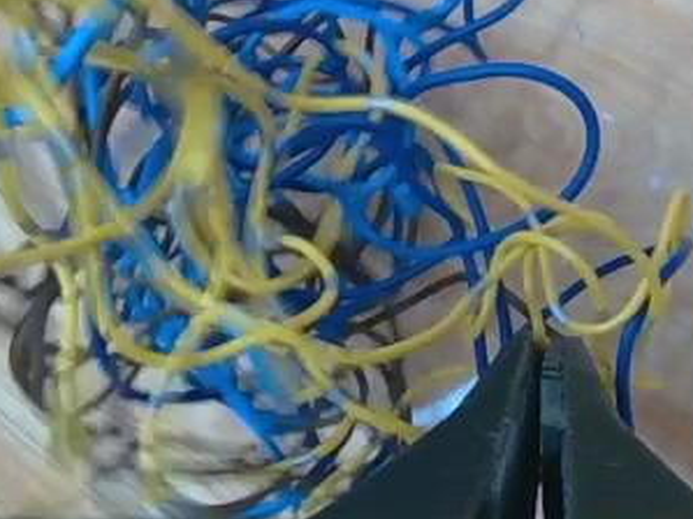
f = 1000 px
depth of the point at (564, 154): 20 centimeters
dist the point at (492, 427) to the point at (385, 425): 9 centimeters
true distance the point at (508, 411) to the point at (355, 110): 8 centimeters
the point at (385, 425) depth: 19 centimeters
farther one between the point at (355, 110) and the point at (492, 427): the point at (355, 110)
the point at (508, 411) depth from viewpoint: 11 centimeters
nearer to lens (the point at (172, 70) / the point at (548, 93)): the point at (172, 70)
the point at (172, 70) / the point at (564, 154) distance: 8 centimeters
